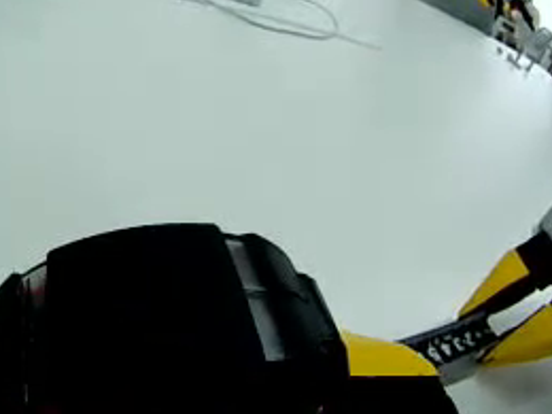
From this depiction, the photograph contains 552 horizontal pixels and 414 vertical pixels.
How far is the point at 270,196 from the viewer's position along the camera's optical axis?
25.8 cm

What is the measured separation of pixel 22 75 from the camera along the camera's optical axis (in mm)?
238

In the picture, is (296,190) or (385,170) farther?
(385,170)

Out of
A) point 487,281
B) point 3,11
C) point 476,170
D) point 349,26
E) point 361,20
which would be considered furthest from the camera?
point 361,20

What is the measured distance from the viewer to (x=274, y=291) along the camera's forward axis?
0.09 metres

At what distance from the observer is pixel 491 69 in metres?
0.95

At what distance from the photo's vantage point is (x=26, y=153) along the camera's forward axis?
198 mm

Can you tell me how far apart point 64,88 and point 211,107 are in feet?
0.33

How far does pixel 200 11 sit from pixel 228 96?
0.17 meters

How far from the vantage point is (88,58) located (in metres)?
0.28

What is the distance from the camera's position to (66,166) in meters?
0.20

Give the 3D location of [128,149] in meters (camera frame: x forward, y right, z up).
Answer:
(0.234, -0.080, 0.031)

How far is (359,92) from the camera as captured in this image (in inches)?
17.28

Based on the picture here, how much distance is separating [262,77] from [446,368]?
267 mm

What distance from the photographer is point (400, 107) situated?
1.505 feet

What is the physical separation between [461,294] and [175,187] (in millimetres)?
190

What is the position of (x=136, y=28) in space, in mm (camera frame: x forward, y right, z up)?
(344, -114, 150)

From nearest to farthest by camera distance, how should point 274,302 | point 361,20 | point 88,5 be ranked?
point 274,302, point 88,5, point 361,20

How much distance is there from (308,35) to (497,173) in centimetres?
27.3

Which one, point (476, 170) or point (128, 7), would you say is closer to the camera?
point (128, 7)

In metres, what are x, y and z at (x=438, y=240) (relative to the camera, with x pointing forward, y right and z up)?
(0.300, 0.114, -0.026)

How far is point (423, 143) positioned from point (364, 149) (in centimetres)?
9.7

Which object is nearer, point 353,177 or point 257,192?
point 257,192
